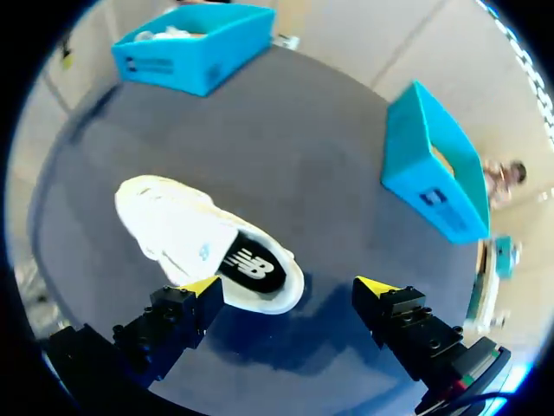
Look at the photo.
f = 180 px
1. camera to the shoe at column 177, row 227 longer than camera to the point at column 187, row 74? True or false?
False.
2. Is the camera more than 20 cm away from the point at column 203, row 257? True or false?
False.
